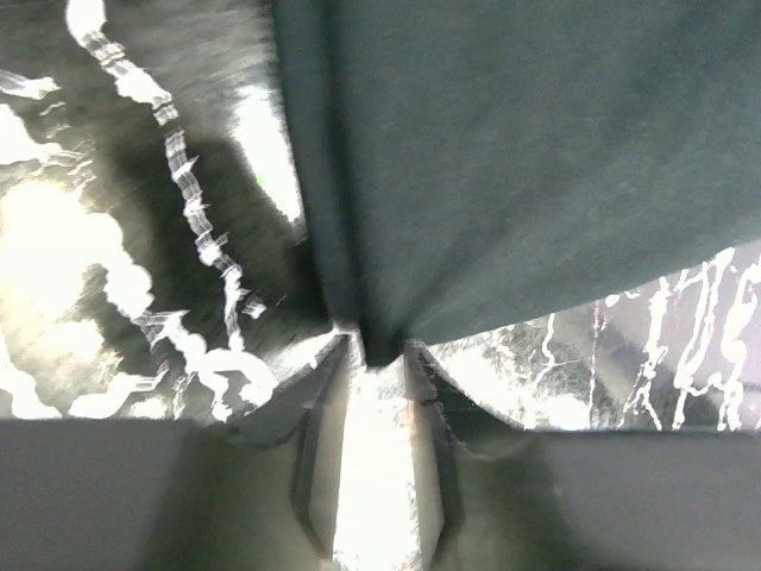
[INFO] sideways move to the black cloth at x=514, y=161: Right 4.5 centimetres.
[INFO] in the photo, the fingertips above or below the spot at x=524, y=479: Above.
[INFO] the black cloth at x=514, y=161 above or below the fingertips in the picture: Above.
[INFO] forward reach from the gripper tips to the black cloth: 4.9 centimetres.
